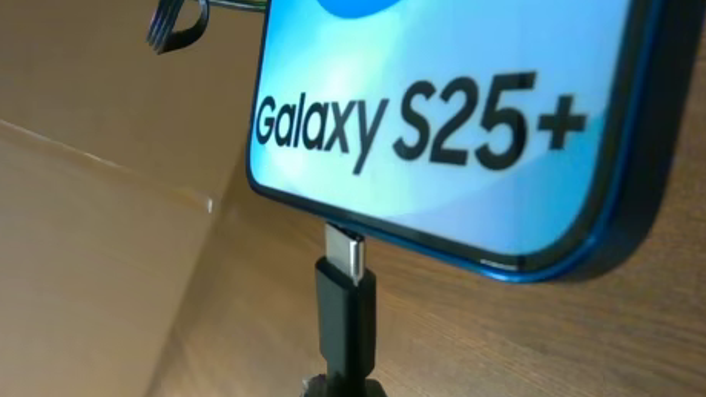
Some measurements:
### Which has the larger depth value, the spot at (174, 253) or the spot at (246, 269)?
the spot at (174, 253)

### From the viewpoint of this shot, is the spot at (290, 83) under 16 cm away? (yes/no)
yes

### What's the depth to the spot at (318, 360)?
45.4 cm

### Find the depth of the spot at (69, 68).
69.3 cm

### Where along the depth axis is the spot at (521, 368), counting from the camera?
28.4 cm

### Where along the depth axis is the spot at (152, 129), counting from the camera?
75.6 cm

